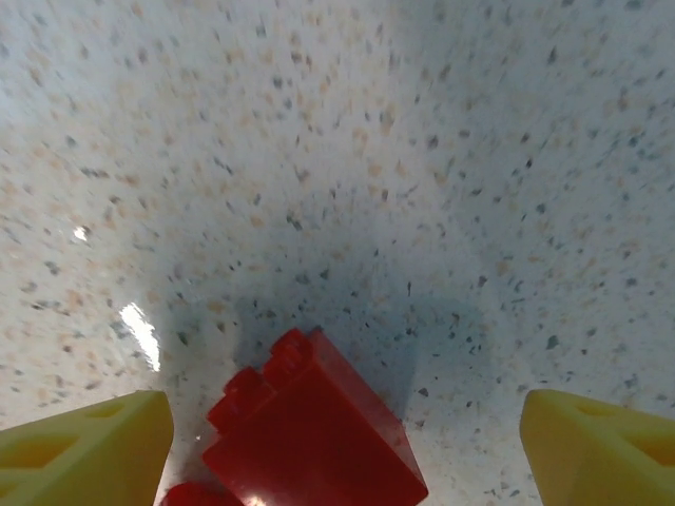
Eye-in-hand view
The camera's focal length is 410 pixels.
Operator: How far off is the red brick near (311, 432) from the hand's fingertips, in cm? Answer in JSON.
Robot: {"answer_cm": 1.0}
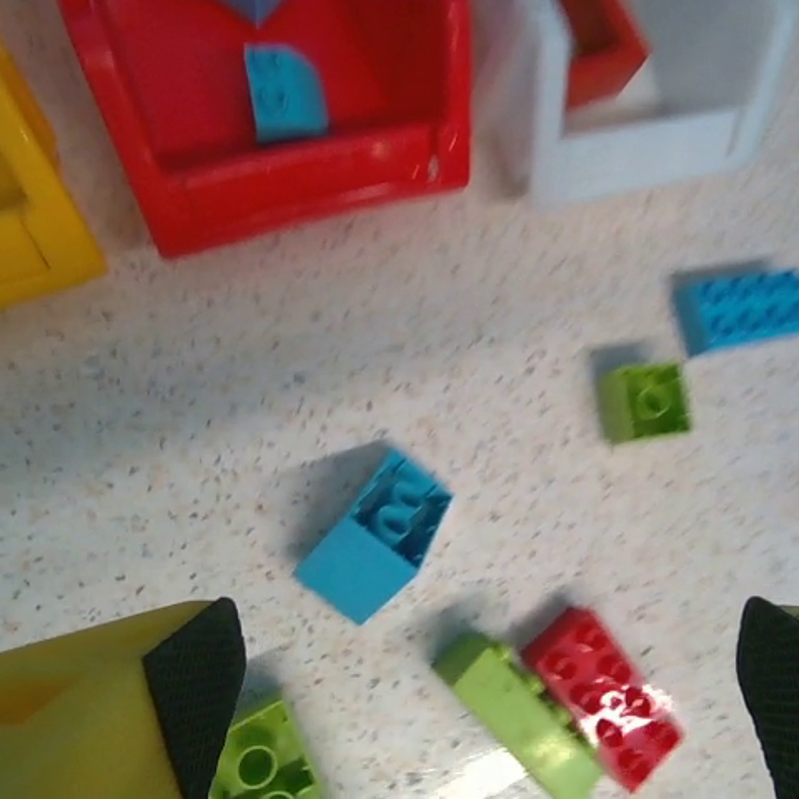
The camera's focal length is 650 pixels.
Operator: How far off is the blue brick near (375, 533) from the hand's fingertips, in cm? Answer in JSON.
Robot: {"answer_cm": 13.8}
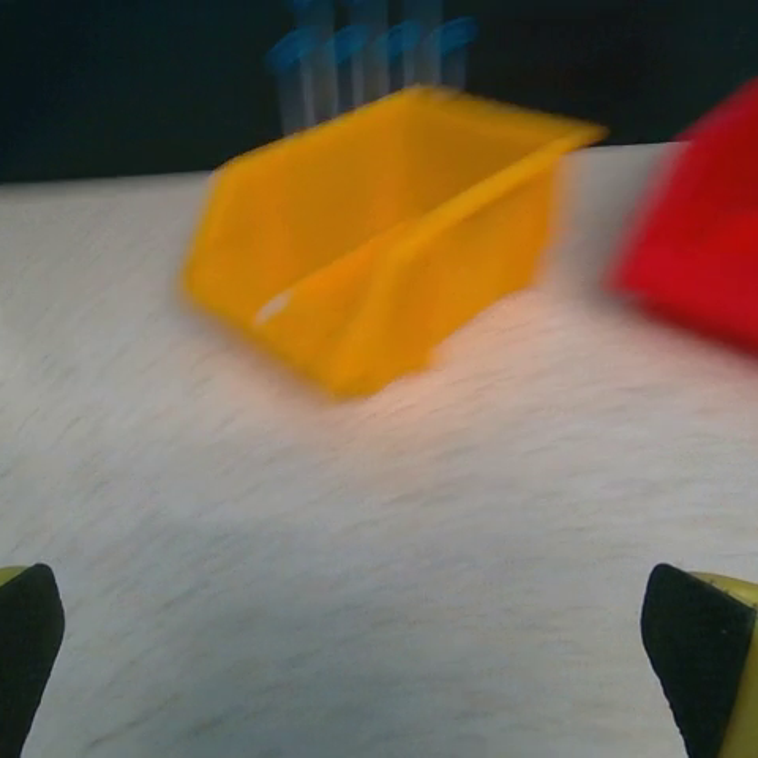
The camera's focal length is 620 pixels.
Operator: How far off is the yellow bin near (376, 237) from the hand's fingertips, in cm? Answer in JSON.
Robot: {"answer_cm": 31.7}
